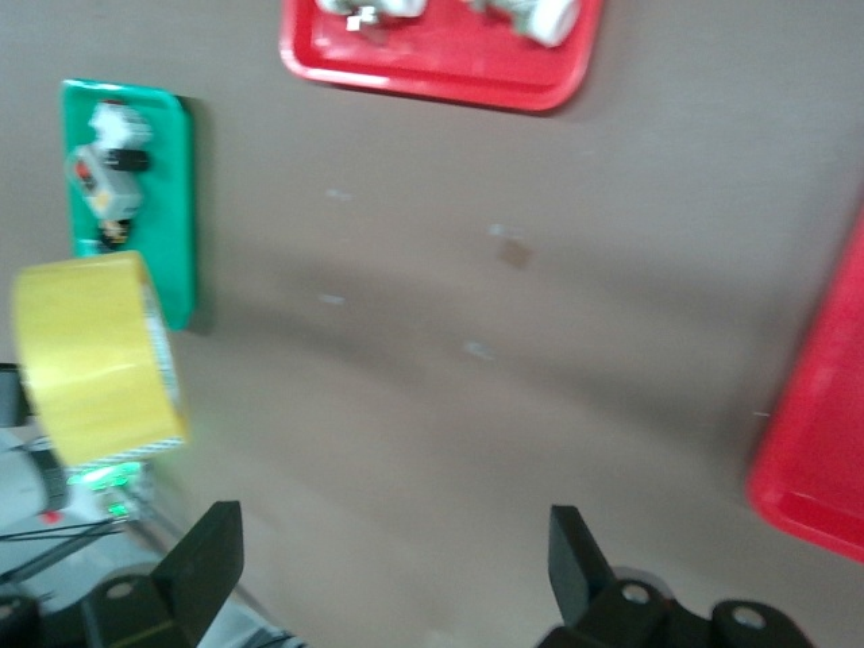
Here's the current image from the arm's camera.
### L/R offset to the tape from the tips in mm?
175 to the left

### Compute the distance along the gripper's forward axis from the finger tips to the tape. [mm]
127

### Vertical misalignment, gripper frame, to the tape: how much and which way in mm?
32 up

